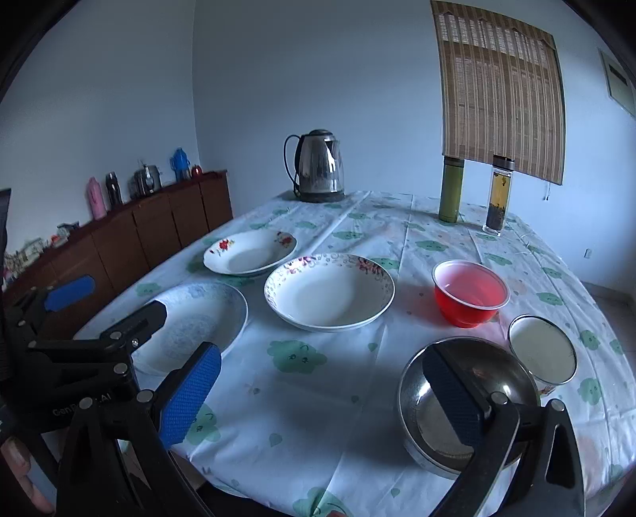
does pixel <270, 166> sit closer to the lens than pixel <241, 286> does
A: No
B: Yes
A: No
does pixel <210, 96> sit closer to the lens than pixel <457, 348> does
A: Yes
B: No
B: No
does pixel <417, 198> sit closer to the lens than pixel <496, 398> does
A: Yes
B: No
B: No
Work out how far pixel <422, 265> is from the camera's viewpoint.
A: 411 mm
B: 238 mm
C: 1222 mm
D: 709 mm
A: 411 mm
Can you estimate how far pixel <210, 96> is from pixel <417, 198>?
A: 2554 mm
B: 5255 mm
A: 2554 mm
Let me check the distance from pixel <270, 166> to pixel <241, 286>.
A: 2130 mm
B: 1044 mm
A: 2130 mm
